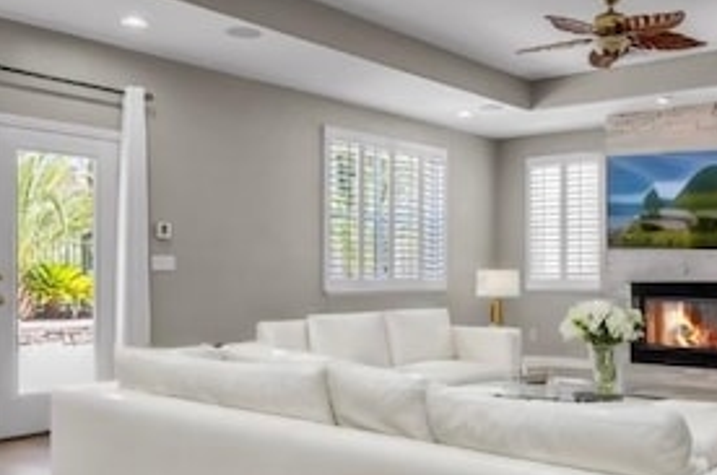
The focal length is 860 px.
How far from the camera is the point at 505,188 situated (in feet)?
32.3

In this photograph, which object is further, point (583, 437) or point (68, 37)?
point (68, 37)

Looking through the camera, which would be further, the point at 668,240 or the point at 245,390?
the point at 668,240

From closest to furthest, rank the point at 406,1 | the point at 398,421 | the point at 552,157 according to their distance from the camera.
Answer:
the point at 398,421
the point at 406,1
the point at 552,157

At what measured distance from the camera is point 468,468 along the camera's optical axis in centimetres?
206

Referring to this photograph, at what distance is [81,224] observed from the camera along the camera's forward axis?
612cm

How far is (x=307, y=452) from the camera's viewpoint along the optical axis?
7.98ft

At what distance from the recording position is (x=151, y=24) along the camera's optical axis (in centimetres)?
576

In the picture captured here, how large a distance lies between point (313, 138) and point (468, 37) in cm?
165

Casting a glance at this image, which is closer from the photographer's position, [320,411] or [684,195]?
[320,411]

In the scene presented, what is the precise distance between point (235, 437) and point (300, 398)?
23cm

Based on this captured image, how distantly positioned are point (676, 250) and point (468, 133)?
8.48 ft

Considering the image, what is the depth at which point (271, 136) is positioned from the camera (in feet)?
23.9

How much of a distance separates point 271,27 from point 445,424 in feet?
13.3

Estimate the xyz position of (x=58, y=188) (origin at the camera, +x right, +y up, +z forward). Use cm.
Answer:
(-199, 32, 600)

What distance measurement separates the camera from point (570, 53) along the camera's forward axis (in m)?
7.28

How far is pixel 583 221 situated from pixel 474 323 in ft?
5.30

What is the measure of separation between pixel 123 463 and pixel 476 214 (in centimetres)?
692

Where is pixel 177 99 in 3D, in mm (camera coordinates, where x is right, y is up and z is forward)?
(-1325, 1012, 6647)

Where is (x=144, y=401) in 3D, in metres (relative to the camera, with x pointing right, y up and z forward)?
(-0.74, -0.58, 3.07)

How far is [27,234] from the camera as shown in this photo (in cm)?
584

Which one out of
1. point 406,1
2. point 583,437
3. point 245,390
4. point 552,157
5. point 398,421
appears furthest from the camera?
point 552,157

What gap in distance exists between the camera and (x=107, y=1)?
534 cm
